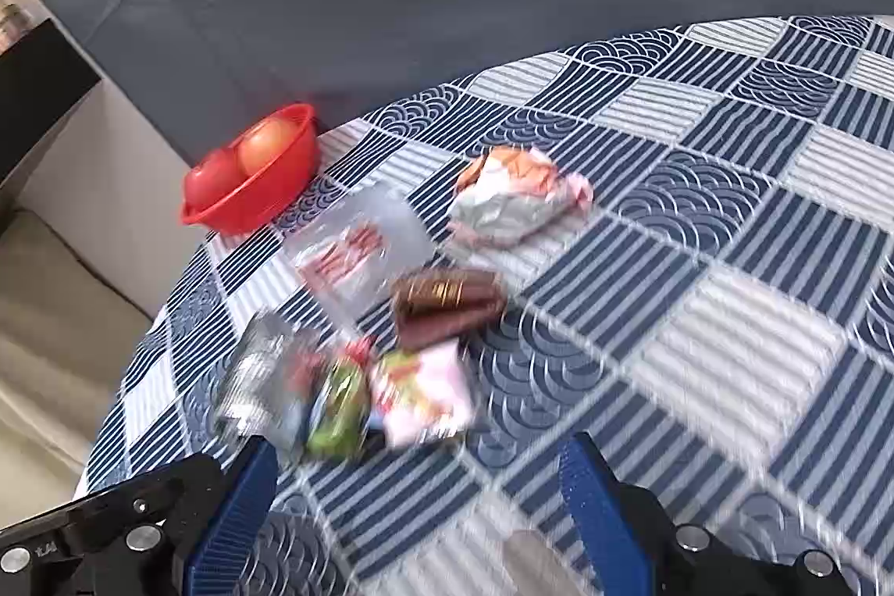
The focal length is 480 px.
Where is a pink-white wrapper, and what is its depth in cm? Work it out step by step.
Position in the image: (423, 389)
Edge pixels: (374, 405), (470, 383)
Apparent size = sqrt((470 - 374)^2 + (405 - 383)^2) = 98 px
True size: about 5.0 cm
Distance = focal length * true size / apparent size = 480 * 5.0 / 98 = 24.5 cm
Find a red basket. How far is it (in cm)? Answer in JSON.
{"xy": [251, 195], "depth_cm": 48.2}
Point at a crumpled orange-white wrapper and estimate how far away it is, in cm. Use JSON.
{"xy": [513, 195], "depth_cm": 27.2}
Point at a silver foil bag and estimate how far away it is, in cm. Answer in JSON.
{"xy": [265, 378], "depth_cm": 25.0}
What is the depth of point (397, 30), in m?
0.454
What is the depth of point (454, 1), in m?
0.414
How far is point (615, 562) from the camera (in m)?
0.078
